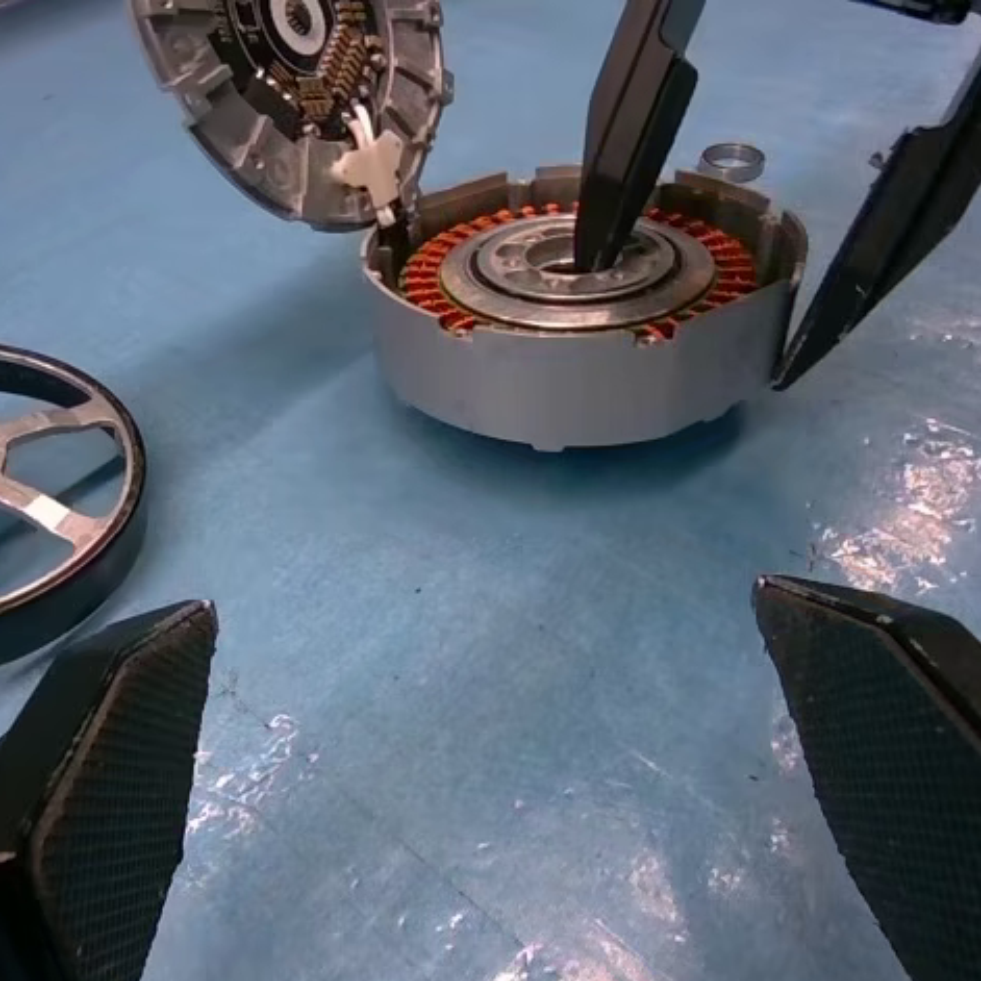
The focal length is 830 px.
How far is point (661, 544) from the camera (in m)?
0.167
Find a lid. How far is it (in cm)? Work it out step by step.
Position in the image: (315, 98)
Endpoints: (186, 115), (440, 115)
Size in the image = 440 - 186 = 254 px
Physical size ≈ 5.4 cm
Depth = focal length * physical size / size in the image = 830 * 5.4 / 254 = 17.6 cm
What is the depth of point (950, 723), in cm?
6.8
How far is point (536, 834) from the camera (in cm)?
13.2
